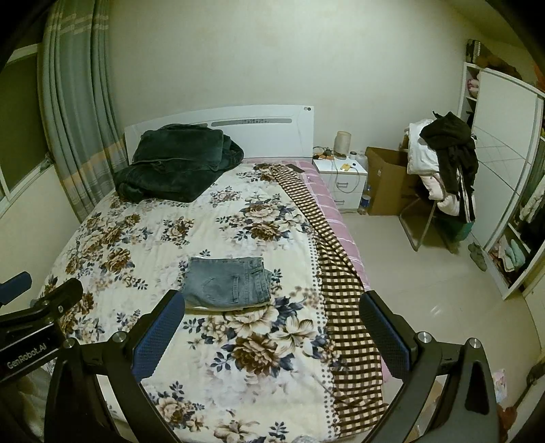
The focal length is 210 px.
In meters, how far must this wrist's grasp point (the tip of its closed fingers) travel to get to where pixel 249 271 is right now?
0.697

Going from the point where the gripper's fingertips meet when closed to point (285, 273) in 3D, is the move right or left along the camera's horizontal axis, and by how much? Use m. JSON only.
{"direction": "right", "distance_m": 0.066}

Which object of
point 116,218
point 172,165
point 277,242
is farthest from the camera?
point 172,165

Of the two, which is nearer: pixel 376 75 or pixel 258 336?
pixel 258 336

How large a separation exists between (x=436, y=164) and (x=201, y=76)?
212.3 cm

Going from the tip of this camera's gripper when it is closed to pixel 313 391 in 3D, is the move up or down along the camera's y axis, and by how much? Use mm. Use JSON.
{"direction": "down", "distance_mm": 480}

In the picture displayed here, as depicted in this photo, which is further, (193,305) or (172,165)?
(172,165)

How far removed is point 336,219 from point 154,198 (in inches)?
49.10

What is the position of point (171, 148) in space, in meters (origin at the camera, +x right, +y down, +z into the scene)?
(-0.767, -0.644, 1.406)

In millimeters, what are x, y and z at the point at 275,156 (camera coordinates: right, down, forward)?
(48, -681, 1833)

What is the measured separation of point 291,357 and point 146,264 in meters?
0.795

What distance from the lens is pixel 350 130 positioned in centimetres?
180.3

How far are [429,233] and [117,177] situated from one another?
3.051 m

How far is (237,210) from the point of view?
1.248 meters

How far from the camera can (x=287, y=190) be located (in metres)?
1.407

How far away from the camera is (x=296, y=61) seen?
136.7 centimetres

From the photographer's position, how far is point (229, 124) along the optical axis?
160.8 centimetres

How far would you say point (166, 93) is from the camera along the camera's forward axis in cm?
148.3

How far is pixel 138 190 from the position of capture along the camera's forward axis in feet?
4.248

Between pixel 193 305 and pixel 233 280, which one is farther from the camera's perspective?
pixel 233 280

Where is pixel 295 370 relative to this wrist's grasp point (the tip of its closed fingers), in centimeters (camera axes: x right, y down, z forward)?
(8.1, 42.0, 44.8)

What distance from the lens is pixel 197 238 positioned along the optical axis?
3.481ft

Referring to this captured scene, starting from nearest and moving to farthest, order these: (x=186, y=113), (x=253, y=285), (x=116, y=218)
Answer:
(x=253, y=285) < (x=116, y=218) < (x=186, y=113)

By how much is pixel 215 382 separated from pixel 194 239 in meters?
0.721

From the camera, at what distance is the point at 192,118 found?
1.563 meters

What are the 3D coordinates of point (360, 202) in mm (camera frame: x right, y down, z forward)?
(935, -299, 2010)

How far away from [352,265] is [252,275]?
0.442m
